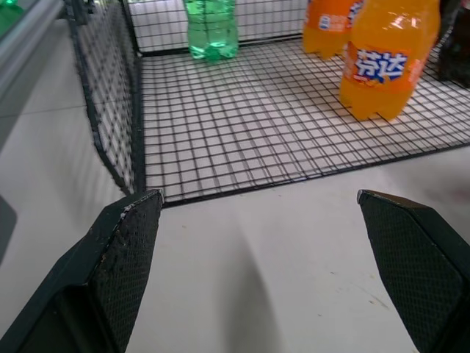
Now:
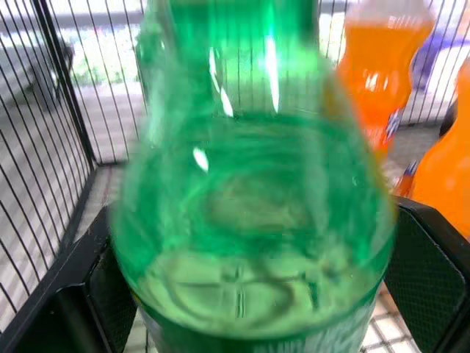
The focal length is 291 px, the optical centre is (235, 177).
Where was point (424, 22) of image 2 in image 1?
out of view
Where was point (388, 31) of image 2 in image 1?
out of view
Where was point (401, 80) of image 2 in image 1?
out of view
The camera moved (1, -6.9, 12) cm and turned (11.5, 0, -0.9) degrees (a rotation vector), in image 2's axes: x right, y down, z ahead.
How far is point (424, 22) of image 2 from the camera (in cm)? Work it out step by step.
In image 1: out of view, so can't triangulate
Estimated depth ≈ 17.7 cm
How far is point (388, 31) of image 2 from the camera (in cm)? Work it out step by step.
In image 1: out of view, so can't triangulate
Estimated depth ≈ 18.1 cm
